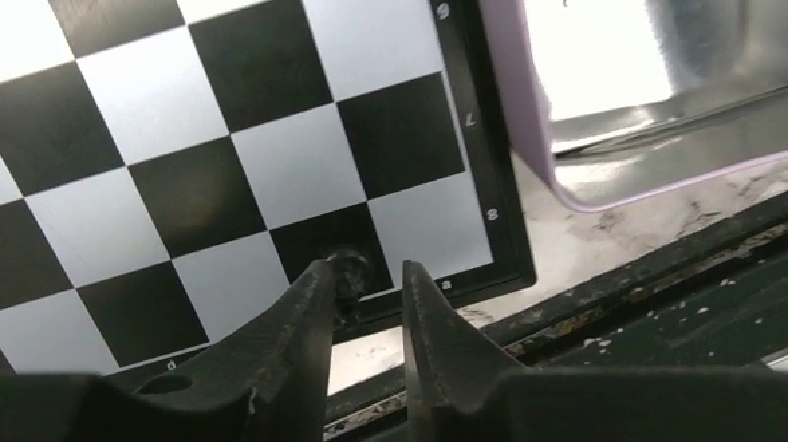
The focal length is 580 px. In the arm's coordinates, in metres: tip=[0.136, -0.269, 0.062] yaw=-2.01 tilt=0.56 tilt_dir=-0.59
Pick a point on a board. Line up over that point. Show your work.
Board: pixel (158, 99)
Spot straight below the gripper: (361, 228)
Error right in the picture ≈ -0.056 m
Error up in the picture ≈ 0.041 m
Picture right, in the arm's axes = (cos(yaw), sin(yaw)) = (cos(-2.01), sin(-2.01)) = (-0.425, -0.905)
Picture up, in the arm's axes = (-sin(yaw), cos(yaw)) = (0.905, -0.425)
Move = error right * picture right + error up * picture up = -0.056 * (-0.425, -0.905) + 0.041 * (0.905, -0.425) = (0.061, 0.033) m
Target = tip + move = (0.136, -0.269) + (0.061, 0.033) = (0.197, -0.236) m
Distance to move = sqrt(0.061^2 + 0.033^2) = 0.069 m
Lined up before the move (within 0.02 m)? 0.069 >= 0.02, so no
